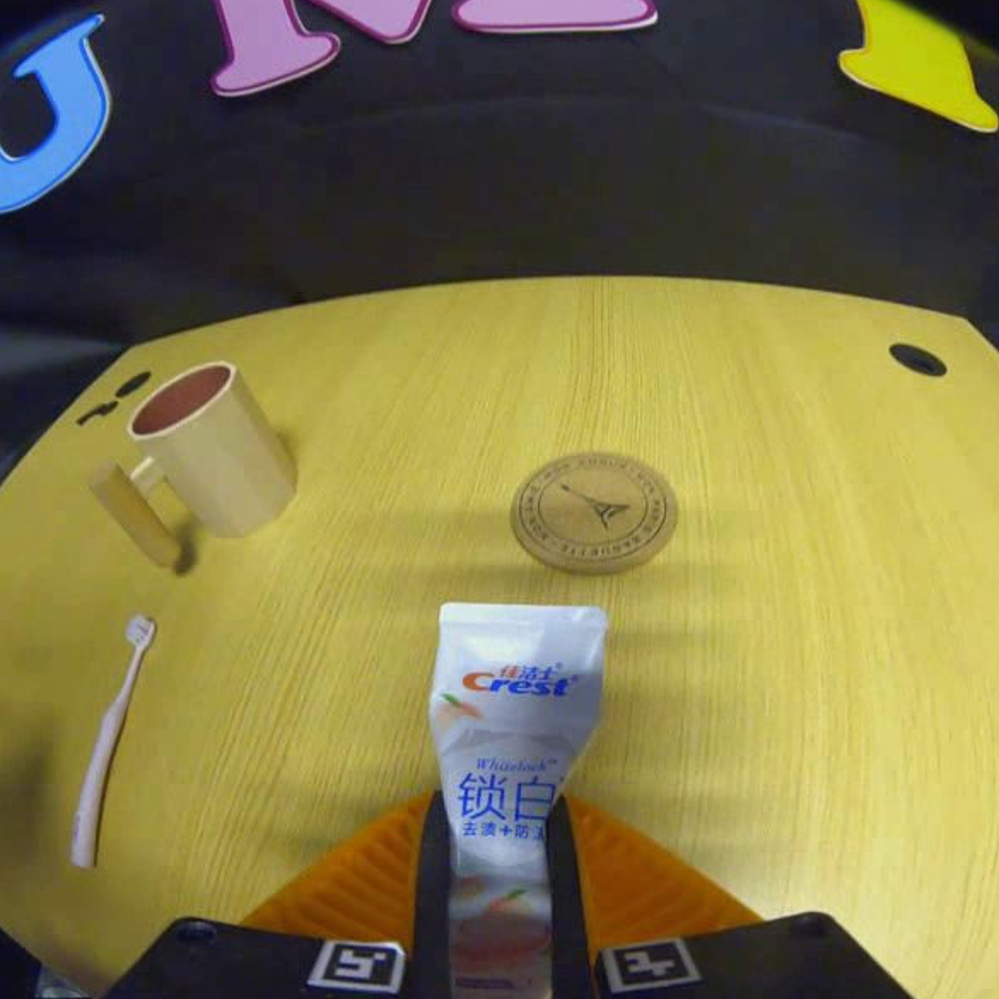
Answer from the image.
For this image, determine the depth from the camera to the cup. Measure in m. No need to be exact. Around 0.26 metres.
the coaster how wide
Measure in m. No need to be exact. Around 0.09 metres.
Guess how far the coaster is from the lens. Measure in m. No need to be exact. Around 0.30 metres.
